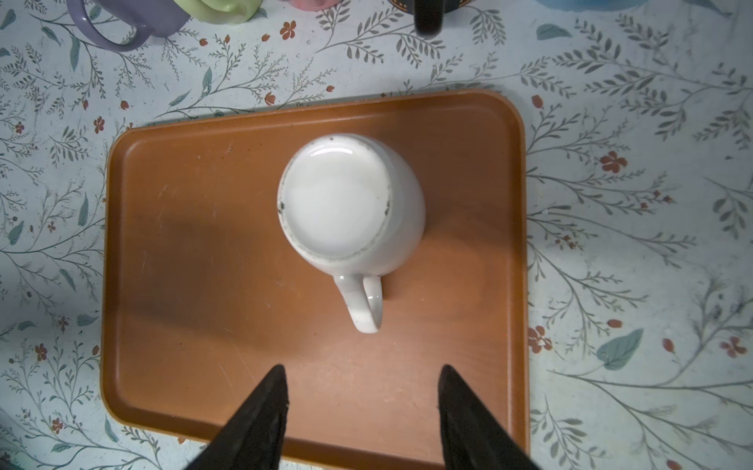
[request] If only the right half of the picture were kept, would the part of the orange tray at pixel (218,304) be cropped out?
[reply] Yes
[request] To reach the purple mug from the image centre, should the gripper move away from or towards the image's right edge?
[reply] Away from
